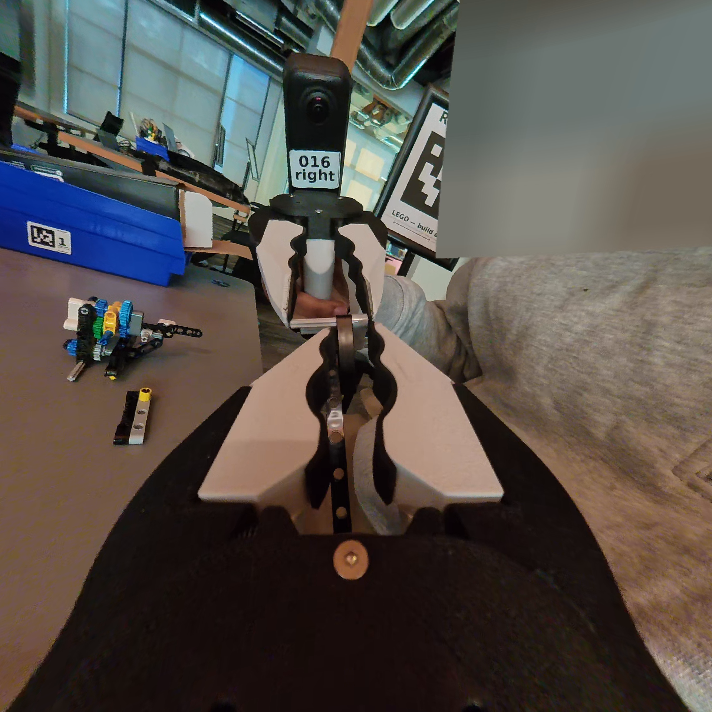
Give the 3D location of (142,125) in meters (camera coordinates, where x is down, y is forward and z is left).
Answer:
(-1.527, 1.979, 1.416)

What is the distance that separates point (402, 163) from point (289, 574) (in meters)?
0.806

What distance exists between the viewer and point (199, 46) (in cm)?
492.7

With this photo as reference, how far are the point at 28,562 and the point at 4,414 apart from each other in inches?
4.30

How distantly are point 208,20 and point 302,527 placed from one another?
6.586 meters

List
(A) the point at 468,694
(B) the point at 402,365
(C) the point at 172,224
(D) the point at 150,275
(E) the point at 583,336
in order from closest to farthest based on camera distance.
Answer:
(A) the point at 468,694 < (B) the point at 402,365 < (E) the point at 583,336 < (C) the point at 172,224 < (D) the point at 150,275

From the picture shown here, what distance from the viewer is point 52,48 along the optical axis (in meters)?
4.309

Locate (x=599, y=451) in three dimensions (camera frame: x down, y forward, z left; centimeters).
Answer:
(5.7, 17.9, -14.5)

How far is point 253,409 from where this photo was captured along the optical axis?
0.280 ft

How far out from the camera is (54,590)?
13.0cm

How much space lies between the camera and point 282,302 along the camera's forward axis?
15.0cm

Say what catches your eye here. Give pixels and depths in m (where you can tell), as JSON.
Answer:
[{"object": "flat grey beam", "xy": [328, 321]}, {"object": "multicoloured geared sub-assembly", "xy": [104, 331], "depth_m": 0.241}, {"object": "black perforated beam", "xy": [339, 474], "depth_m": 0.117}, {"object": "brown table", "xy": [58, 501], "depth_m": 0.159}]

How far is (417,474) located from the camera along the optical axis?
68mm

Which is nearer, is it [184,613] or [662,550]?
[184,613]

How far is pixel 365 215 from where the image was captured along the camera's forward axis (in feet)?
0.767

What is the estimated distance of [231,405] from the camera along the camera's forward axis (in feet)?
0.286

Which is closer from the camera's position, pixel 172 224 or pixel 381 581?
pixel 381 581
